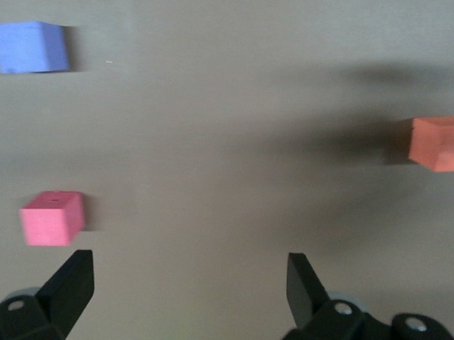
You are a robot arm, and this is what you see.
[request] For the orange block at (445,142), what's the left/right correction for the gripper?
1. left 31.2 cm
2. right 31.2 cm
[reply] 2. right 31.2 cm
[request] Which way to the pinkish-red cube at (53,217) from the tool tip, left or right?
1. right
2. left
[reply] 2. left
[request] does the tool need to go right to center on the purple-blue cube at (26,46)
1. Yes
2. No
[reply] 2. No
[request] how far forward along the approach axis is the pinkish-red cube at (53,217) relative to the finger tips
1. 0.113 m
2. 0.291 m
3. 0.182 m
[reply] 2. 0.291 m
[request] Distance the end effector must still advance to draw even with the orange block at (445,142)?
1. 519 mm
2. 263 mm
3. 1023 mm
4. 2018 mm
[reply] 2. 263 mm
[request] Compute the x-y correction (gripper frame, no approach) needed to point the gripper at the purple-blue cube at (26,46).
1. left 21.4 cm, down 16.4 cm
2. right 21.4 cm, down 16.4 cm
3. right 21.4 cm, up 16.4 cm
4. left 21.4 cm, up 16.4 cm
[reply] 4. left 21.4 cm, up 16.4 cm
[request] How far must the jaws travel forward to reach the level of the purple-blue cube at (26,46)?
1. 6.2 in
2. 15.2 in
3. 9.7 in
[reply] 3. 9.7 in
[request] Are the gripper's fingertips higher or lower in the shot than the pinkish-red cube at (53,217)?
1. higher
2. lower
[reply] 2. lower
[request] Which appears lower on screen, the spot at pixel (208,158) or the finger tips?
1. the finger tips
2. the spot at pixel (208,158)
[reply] 1. the finger tips
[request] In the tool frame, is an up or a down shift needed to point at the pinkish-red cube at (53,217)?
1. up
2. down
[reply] 2. down
